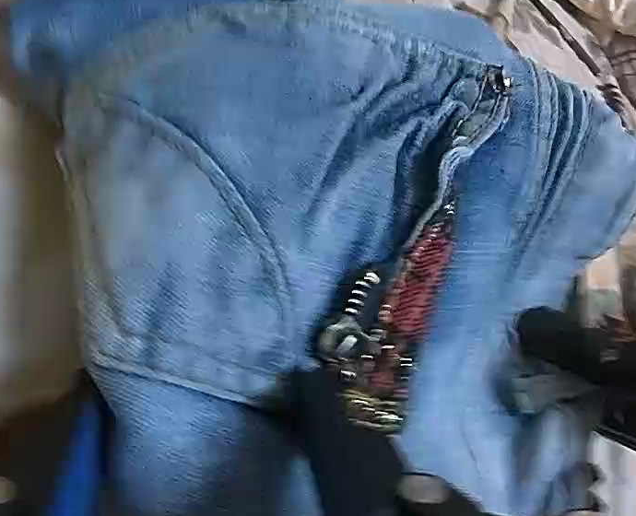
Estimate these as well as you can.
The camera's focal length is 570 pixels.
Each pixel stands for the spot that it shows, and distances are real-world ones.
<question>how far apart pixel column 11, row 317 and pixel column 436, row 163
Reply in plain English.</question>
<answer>The real-world distance between pixel column 11, row 317 and pixel column 436, row 163 is approximately 123 mm.</answer>
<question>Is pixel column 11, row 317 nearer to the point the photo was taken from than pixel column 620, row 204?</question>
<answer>Yes</answer>
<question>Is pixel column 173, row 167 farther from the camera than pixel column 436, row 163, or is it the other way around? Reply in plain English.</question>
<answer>Between pixel column 173, row 167 and pixel column 436, row 163, the object deeper in the scene is pixel column 436, row 163.</answer>
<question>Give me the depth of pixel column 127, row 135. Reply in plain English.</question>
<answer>From the lens, pixel column 127, row 135 is about 123 mm away.</answer>
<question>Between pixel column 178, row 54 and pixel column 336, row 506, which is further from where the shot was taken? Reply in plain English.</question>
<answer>Out of pixel column 336, row 506 and pixel column 178, row 54, the one further from the camera is pixel column 178, row 54.</answer>
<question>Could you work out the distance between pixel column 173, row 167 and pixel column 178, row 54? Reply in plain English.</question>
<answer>The Euclidean distance from pixel column 173, row 167 to pixel column 178, row 54 measures 33 mm.</answer>
